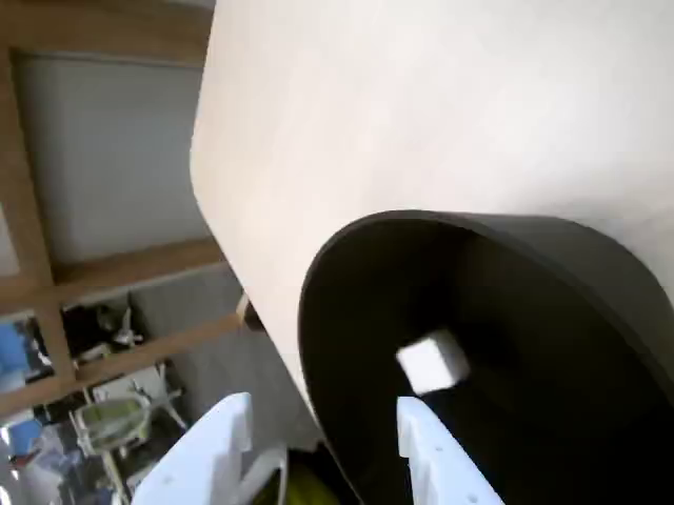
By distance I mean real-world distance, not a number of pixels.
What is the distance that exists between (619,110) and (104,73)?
53.6 centimetres

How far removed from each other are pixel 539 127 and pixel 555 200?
0.033 m

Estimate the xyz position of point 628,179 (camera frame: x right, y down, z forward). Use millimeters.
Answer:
(128, -39, 145)

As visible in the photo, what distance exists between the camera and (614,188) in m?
0.150

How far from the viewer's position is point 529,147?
0.169 m

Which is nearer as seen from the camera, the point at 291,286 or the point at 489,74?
the point at 489,74

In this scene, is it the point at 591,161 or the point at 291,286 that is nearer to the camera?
the point at 591,161

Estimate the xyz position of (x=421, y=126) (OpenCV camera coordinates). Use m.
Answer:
(0.064, -0.084, 0.206)

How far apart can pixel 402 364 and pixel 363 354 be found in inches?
1.09

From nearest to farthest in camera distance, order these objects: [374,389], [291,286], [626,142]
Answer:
[626,142] → [374,389] → [291,286]

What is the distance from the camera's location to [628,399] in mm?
158

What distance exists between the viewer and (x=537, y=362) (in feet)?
0.603

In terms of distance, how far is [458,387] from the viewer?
8.16 inches

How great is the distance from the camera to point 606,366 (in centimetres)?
16.2

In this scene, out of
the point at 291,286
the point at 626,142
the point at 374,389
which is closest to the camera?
the point at 626,142

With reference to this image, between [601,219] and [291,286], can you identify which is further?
[291,286]

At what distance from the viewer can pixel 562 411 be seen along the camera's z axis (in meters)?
0.179

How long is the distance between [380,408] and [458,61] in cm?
18.3

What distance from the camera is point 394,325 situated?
0.207m

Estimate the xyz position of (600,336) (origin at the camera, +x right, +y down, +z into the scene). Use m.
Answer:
(0.130, 0.026, 0.162)

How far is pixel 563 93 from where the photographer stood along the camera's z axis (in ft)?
0.510

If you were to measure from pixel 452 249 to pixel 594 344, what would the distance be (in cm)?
7.6
